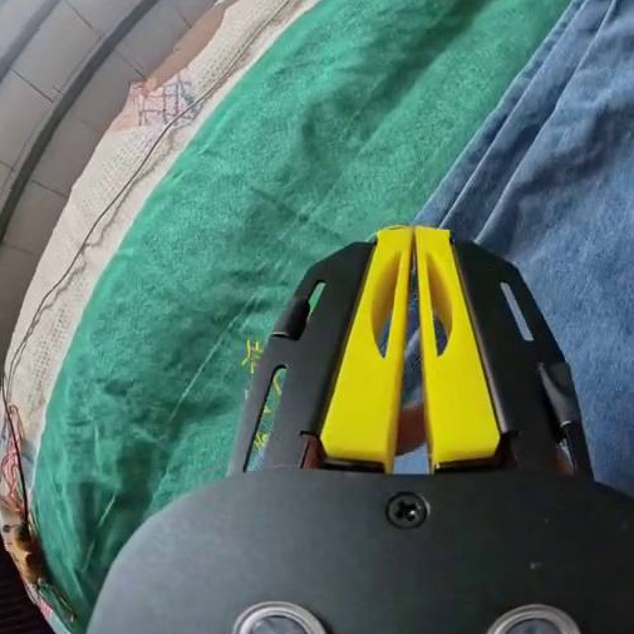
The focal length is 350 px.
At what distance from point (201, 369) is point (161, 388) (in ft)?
0.203

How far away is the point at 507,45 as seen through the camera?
0.267 meters

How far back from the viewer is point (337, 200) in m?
0.333

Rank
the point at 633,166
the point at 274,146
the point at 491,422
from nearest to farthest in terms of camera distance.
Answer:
the point at 491,422 → the point at 633,166 → the point at 274,146

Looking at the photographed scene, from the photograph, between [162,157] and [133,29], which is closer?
[162,157]

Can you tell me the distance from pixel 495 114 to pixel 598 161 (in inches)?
4.09

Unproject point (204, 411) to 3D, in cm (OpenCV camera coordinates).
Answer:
(-12.1, 10.0, 37.2)

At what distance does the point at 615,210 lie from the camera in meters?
0.199

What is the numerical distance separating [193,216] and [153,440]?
258 mm

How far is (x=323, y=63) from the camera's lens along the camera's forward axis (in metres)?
0.347

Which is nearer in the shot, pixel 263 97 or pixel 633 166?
pixel 633 166

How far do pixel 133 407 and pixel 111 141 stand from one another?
439mm

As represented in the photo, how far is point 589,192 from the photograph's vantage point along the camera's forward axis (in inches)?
8.32

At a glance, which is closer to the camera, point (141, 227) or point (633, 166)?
point (633, 166)

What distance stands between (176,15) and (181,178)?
1.074 metres

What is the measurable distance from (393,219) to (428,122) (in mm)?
108

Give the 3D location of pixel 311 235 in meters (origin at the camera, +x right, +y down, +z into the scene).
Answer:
(-0.006, -0.078, 0.339)

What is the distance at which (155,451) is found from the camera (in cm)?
39.9

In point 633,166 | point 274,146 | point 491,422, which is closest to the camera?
point 491,422

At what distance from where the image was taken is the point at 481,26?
286 millimetres

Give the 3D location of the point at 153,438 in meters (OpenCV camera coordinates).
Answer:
(-0.195, 0.145, 0.398)

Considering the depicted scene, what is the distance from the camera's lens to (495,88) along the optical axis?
0.267 m

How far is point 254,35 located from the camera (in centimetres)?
42.5
